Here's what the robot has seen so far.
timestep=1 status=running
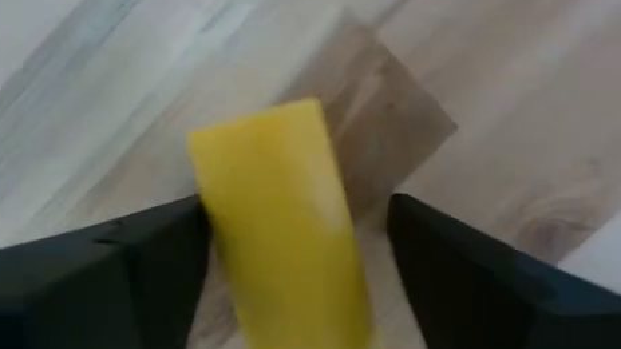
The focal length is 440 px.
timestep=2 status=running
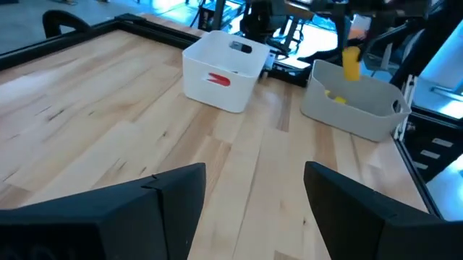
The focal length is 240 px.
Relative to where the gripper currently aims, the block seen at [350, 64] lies 21 cm to the right and 3 cm up.
